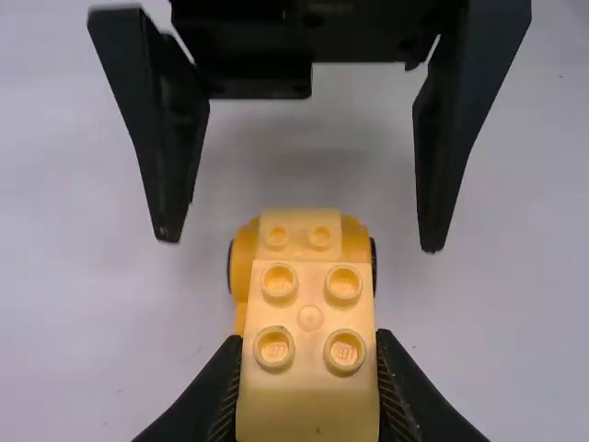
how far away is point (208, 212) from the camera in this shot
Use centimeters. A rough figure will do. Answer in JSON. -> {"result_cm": 19}
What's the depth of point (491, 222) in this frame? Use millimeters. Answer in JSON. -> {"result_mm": 179}
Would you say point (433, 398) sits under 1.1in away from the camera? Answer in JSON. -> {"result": false}
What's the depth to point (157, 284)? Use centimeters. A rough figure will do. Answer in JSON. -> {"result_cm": 17}
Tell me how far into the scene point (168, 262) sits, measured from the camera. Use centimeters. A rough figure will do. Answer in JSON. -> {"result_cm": 18}
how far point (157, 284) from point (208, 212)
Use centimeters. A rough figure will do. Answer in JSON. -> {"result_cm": 4}
